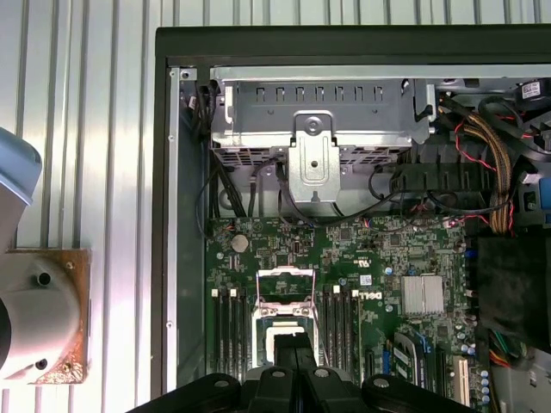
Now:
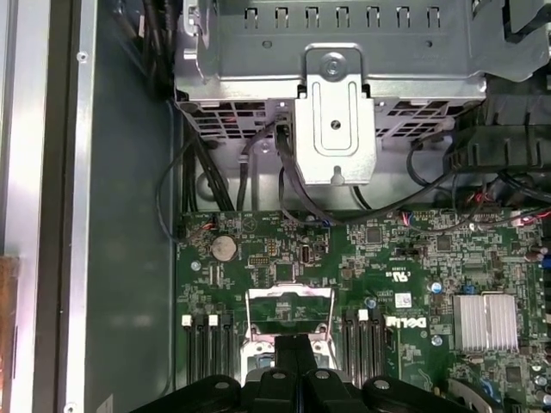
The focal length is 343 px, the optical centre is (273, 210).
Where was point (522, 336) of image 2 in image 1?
[449, 305]
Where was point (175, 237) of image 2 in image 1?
[205, 236]
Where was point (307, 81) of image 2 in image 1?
[296, 135]
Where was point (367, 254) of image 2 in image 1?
[340, 247]
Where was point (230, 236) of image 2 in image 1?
[244, 234]
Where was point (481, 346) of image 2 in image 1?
[419, 311]
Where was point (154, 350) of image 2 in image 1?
[195, 311]
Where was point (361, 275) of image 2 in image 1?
[336, 262]
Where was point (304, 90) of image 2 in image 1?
[294, 141]
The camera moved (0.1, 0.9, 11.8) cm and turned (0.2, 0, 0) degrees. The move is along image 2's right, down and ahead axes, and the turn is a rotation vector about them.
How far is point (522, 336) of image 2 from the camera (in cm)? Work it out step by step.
Match in image 1: (449, 305)
Lens distortion: small
Corrected for the turn = (449, 305) rotated by (-0.2, 0, 0) degrees = (449, 306)
Disparity in x = 449 - 522 = -73 px
Pixels from centre = 449 - 273 = 176 px
Depth = (focal length * move right - pixels from centre * move ahead) / disparity = (343 * 0.1 - 176 * 11.8) / (-73) = (34.3 - 2076.8) / (-73) = -2042.5 / (-73) = 28.0 cm
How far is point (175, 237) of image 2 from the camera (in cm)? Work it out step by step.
Match in image 1: (205, 236)
Lens distortion: small
Corrected for the turn = (205, 236) rotated by (-0.2, 0, 0) degrees = (205, 237)
Disparity in x = 205 - 175 = 30 px
Pixels from centre = 205 - 273 = -68 px
Depth = (focal length * move right - pixels from centre * move ahead) / disparity = (343 * 0.1 - (-68) * 11.8) / 30 = (34.3 - (-802.4)) / 30 = 836.7 / 30 = 27.9 cm
